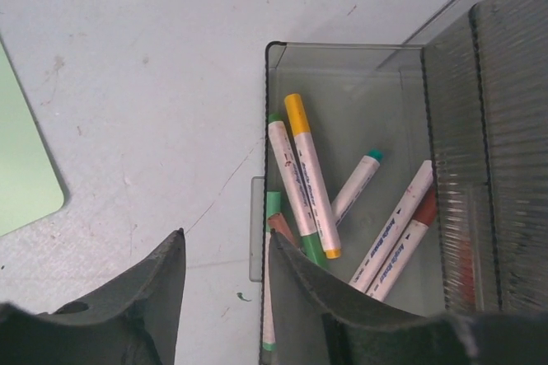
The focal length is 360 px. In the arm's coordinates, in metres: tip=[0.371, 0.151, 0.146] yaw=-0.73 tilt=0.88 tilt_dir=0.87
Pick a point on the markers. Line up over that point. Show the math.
Markers: at (309, 185)
Going straight down, the gripper lands at: (234, 217)
Gap right in the picture ≈ 0.054 m
Gap up in the picture ≈ 0.025 m
Picture right, in the arm's axes = (cos(yaw), sin(yaw)) = (cos(-0.73), sin(-0.73)) = (0.745, -0.667)
Picture up, in the arm's axes = (-sin(yaw), cos(yaw)) = (0.667, 0.745)
Move = gap right * picture right + gap up * picture up = 0.054 * (0.745, -0.667) + 0.025 * (0.667, 0.745) = (0.057, -0.017) m
Target = tip + move = (0.371, 0.151) + (0.057, -0.017) = (0.428, 0.134) m
Length of the move = sqrt(0.057^2 + (-0.017)^2) = 0.059 m
Lined up already (within 0.02 m)? 0.059 >= 0.02, so no
